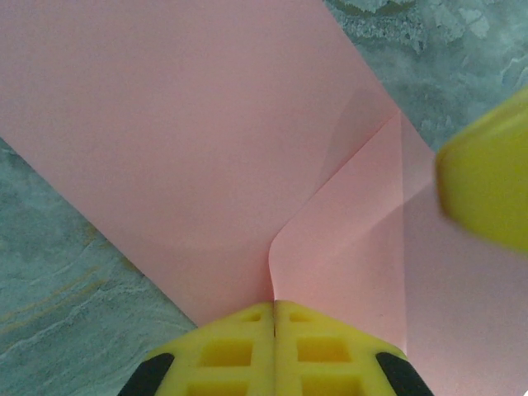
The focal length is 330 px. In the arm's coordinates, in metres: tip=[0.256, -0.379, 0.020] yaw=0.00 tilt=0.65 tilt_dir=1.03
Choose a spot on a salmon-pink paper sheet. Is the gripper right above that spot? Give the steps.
Salmon-pink paper sheet: pixel (224, 135)
Spot straight below the gripper: (269, 318)
Gap right in the picture ≈ -0.014 m
Gap up in the picture ≈ 0.053 m
Picture right, in the arm's axes = (cos(yaw), sin(yaw)) = (cos(0.00), sin(0.00)) = (1.000, 0.000)
Picture up, in the arm's axes = (-sin(yaw), cos(yaw)) = (0.000, 1.000)
Move = gap right * picture right + gap up * picture up = -0.014 * (1.000, 0.000) + 0.053 * (0.000, 1.000) = (-0.014, 0.053) m
Target = tip + move = (0.256, -0.379) + (-0.014, 0.053) = (0.242, -0.326) m
Distance to move = sqrt((-0.014)^2 + 0.053^2) = 0.055 m
Lined up (within 0.02 m)? 0.055 >= 0.02, so no
